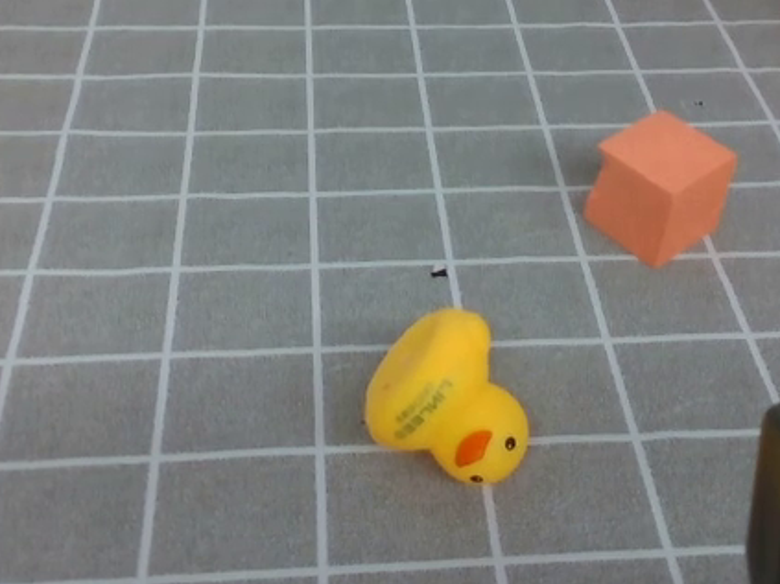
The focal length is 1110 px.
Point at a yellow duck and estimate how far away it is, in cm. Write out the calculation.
Pixel: (436, 400)
Edge pixels: (384, 359), (527, 424)
Span in pixels = sqrt((527 - 384)^2 + (424 - 359)^2) = 157 px
Actual span ≈ 4.9 cm
Depth = focal length * actual span / span in pixels = 1110 * 4.9 / 157 = 34.6 cm
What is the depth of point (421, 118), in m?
0.492
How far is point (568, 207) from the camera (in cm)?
44.9
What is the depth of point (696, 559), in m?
0.328
